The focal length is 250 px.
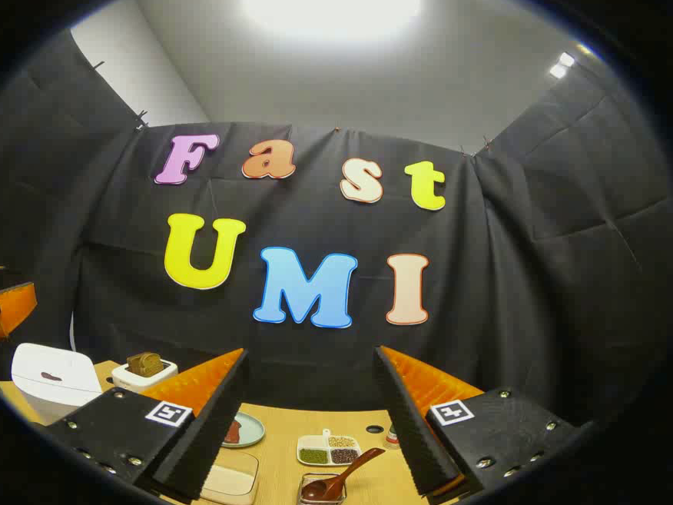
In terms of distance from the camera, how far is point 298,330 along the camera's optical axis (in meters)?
0.808

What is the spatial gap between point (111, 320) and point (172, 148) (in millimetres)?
954

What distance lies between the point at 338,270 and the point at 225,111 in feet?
8.389

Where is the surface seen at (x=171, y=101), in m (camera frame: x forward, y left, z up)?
(1.536, 1.549, 1.679)

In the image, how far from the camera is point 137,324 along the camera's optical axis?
0.692 m

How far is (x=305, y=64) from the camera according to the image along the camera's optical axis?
1.562m

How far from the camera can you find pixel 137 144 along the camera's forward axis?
88.2 cm

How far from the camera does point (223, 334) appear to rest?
30.16 inches

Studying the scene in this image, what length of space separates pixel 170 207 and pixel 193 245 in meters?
0.230

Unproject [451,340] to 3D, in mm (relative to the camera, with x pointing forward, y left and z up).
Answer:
(804, -440, -375)

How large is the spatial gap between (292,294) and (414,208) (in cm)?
64.2

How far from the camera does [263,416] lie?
1.921ft

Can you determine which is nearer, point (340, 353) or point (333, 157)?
point (340, 353)

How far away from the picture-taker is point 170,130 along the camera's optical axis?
94.0cm

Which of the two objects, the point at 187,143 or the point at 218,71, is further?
the point at 218,71

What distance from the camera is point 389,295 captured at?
88.0cm

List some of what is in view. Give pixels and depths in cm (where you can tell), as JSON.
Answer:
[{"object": "white divided dish", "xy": [328, 450]}, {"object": "small clear container", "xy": [309, 504]}, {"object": "round plate", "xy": [246, 430], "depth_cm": 47.3}]

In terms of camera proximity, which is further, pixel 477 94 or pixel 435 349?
pixel 477 94
